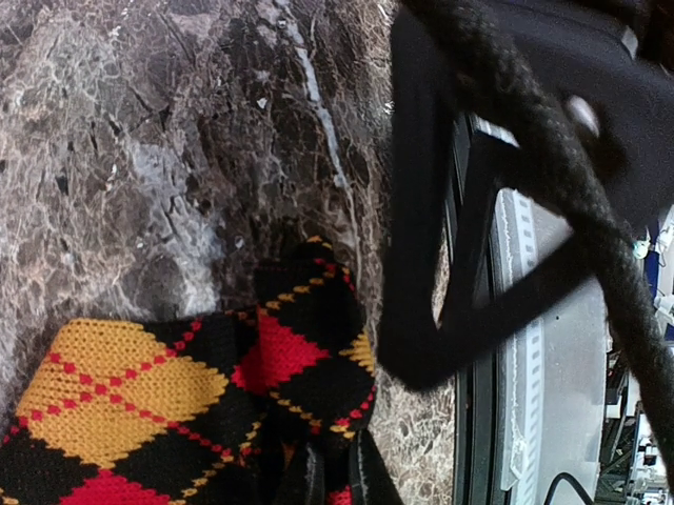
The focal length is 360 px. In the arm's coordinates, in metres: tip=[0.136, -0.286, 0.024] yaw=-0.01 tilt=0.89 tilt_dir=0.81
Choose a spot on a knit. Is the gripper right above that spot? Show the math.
Knit: pixel (197, 410)
Spot straight below the gripper: (308, 434)
Error right in the image: about -0.039 m
Error up in the image: about 0.016 m
Image right, in the arm's axes = (cos(yaw), sin(yaw)) = (cos(-0.01), sin(-0.01)) = (1.000, -0.010)
Image up, in the arm's axes = (-sin(yaw), cos(yaw)) = (0.010, 1.000)
Move = error right * image right + error up * image up = -0.039 * (1.000, -0.010) + 0.016 * (0.010, 1.000) = (-0.039, 0.016) m
New position = tip + move = (0.136, -0.286) + (-0.039, 0.016) = (0.097, -0.270) m
Distance to move = sqrt((-0.039)^2 + 0.016^2) = 0.042 m
Lined up (within 0.02 m)? 0.042 >= 0.02, so no
